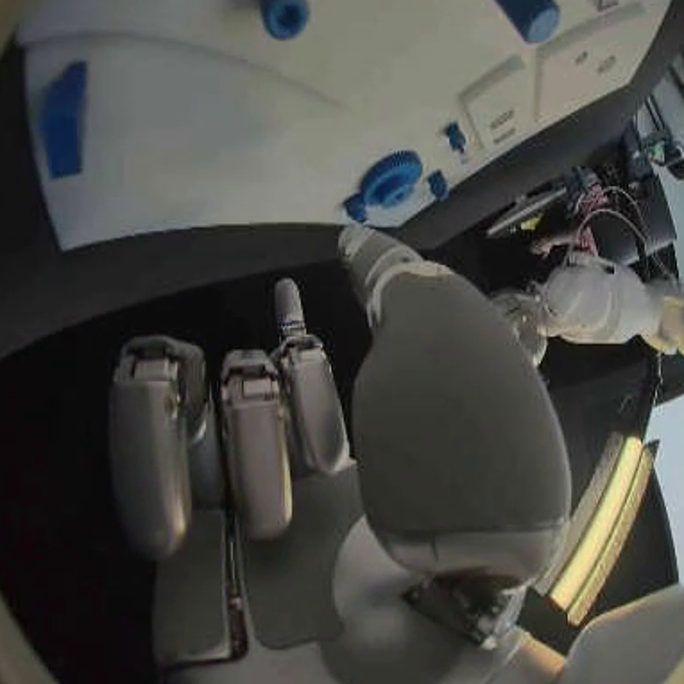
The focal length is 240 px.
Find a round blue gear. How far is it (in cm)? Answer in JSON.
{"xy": [389, 183], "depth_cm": 20.0}
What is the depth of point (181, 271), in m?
0.198
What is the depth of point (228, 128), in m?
0.094
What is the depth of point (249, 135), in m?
0.105
